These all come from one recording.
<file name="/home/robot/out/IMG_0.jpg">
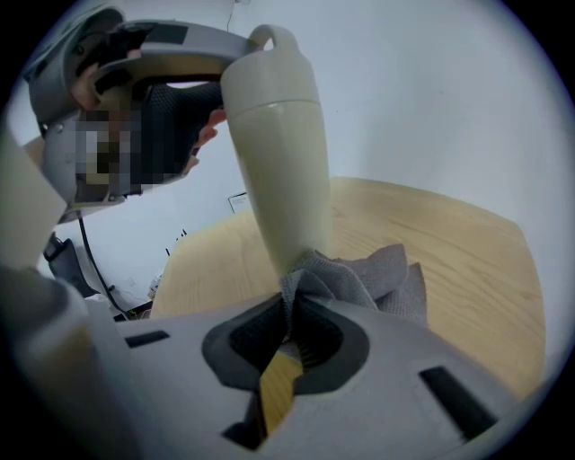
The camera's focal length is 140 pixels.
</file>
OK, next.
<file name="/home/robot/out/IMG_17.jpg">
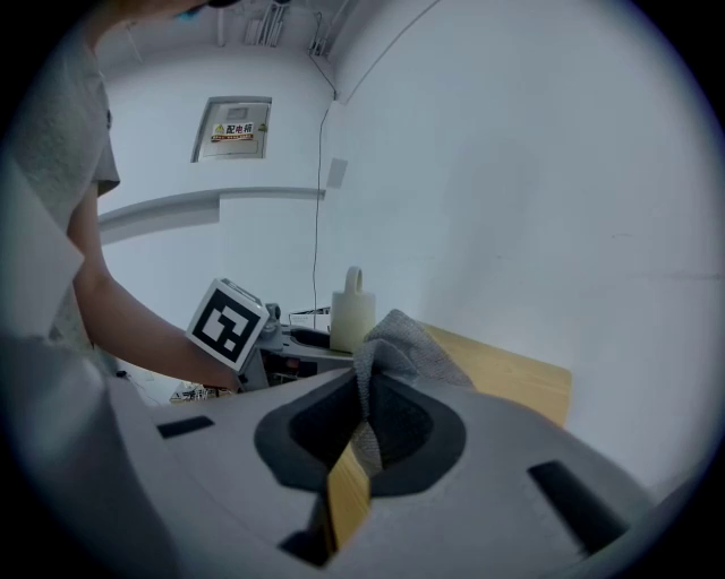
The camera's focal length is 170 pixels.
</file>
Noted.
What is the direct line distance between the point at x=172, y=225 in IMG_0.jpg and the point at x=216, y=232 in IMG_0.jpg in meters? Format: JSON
{"value_m": 0.841}
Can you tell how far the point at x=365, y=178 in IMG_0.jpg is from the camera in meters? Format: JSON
{"value_m": 0.417}
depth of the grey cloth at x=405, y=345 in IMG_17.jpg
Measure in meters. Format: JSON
{"value_m": 0.104}
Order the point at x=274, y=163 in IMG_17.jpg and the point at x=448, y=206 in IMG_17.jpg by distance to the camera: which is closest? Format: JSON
{"value": "point at x=448, y=206 in IMG_17.jpg"}
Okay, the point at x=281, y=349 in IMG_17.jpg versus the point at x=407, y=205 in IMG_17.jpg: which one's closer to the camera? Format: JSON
{"value": "point at x=281, y=349 in IMG_17.jpg"}
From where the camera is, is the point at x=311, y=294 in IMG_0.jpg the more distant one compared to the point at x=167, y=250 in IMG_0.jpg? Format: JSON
{"value": false}
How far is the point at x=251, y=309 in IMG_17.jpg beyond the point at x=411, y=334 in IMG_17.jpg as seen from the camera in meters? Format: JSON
{"value_m": 0.029}
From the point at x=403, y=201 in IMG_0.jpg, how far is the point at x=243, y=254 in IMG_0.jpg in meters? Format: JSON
{"value_m": 0.333}
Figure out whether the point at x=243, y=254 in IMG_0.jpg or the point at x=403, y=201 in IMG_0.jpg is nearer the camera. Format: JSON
{"value": "point at x=243, y=254 in IMG_0.jpg"}
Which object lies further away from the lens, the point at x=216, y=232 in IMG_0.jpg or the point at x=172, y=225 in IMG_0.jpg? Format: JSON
{"value": "point at x=172, y=225 in IMG_0.jpg"}
